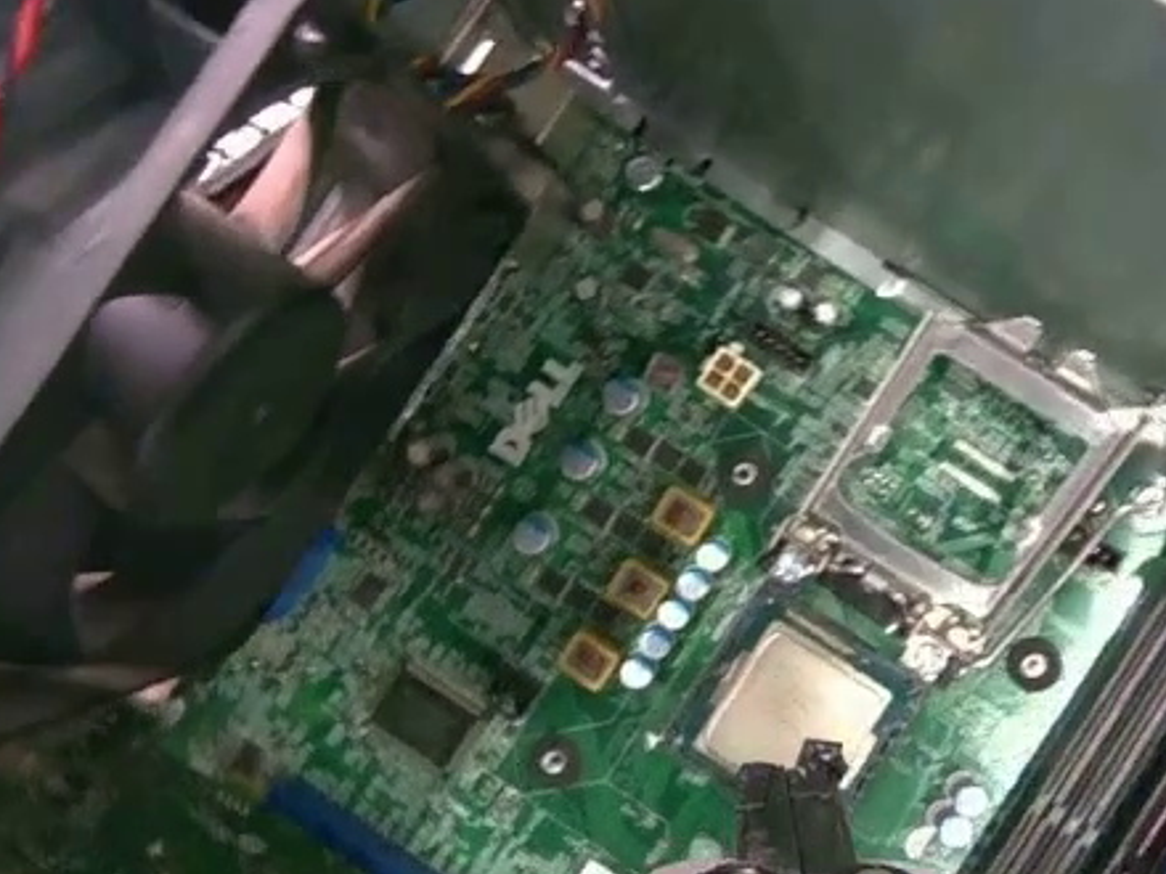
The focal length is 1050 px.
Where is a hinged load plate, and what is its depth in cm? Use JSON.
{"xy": [971, 456], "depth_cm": 23.0}
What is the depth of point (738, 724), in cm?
22.2
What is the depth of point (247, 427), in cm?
13.7
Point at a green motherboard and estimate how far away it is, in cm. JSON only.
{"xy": [486, 541], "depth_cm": 23.1}
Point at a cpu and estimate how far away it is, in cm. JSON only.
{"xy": [796, 700], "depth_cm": 22.2}
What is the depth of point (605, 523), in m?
0.231
